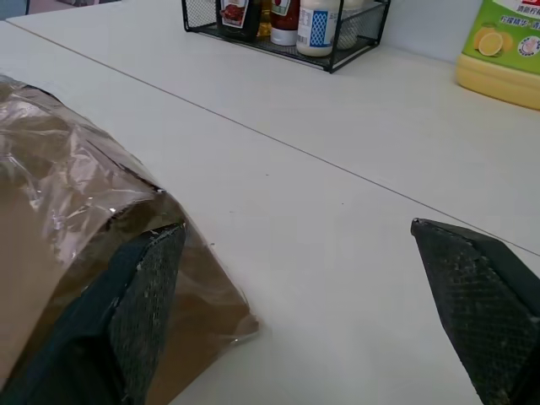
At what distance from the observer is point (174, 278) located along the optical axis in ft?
0.30

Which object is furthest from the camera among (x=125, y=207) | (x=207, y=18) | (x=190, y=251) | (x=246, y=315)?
(x=207, y=18)

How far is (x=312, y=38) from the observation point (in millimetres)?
501

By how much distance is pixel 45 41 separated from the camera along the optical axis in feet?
1.74

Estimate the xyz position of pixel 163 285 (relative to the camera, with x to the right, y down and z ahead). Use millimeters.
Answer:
(-26, 21, 83)

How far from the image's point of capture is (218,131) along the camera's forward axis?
34.4 cm

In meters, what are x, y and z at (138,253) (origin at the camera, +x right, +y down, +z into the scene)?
(-0.029, 0.012, 0.074)

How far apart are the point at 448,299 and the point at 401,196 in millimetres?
212

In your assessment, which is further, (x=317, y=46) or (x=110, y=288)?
(x=317, y=46)

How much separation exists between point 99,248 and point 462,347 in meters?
0.09

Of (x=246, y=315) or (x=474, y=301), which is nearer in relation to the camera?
(x=474, y=301)

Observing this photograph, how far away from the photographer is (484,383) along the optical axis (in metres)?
0.07

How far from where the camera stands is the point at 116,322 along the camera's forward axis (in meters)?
0.06

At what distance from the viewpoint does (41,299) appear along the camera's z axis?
88mm

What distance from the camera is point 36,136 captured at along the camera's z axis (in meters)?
0.12

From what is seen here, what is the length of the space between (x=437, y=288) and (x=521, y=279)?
0.03m

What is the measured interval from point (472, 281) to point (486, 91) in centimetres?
49.5

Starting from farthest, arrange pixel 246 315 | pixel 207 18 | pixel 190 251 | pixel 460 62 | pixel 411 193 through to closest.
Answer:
1. pixel 207 18
2. pixel 460 62
3. pixel 411 193
4. pixel 246 315
5. pixel 190 251

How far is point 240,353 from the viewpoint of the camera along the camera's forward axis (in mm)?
172

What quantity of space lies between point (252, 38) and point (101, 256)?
55.5cm

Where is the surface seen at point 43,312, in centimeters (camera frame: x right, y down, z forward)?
(-5.9, 2.9, 8.6)

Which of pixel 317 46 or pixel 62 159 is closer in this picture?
pixel 62 159

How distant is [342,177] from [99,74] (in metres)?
0.36
